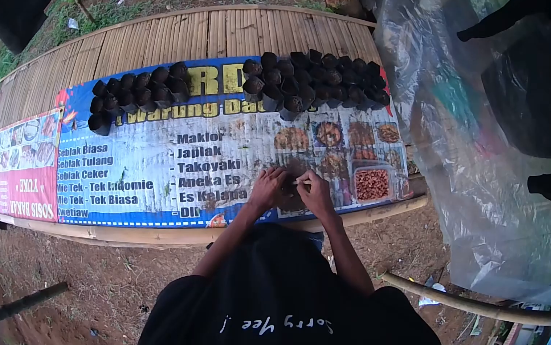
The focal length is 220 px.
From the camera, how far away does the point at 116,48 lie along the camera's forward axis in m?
0.637

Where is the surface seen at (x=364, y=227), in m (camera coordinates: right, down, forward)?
(0.671, 0.421, 1.559)

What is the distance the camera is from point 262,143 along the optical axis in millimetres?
684

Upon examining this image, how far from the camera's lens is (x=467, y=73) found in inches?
30.11

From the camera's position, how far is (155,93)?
0.591 meters

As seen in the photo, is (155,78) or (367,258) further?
(367,258)

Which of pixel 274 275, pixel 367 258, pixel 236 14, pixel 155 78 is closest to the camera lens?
pixel 274 275

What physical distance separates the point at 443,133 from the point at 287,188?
2.872 feet

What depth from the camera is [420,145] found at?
1.016 metres

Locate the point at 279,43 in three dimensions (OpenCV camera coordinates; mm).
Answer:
(20, -484, 739)

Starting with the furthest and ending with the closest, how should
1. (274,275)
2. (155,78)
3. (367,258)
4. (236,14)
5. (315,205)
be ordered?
1. (367,258)
2. (236,14)
3. (155,78)
4. (315,205)
5. (274,275)

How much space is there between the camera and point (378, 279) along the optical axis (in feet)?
4.942

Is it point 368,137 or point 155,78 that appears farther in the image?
point 368,137

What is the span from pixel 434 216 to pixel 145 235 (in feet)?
7.301

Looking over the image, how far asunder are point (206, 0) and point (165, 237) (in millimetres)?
2342

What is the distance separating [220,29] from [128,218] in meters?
0.756

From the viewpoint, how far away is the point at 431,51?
2.409 feet

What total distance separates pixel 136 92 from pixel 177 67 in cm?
15.7

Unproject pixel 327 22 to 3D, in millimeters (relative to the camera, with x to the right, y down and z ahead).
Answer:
(237, -658, 803)

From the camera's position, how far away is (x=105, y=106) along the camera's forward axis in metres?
0.561

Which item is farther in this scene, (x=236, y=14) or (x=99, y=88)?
(x=236, y=14)

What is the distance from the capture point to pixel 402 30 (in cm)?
72.7

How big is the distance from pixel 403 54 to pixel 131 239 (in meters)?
1.321
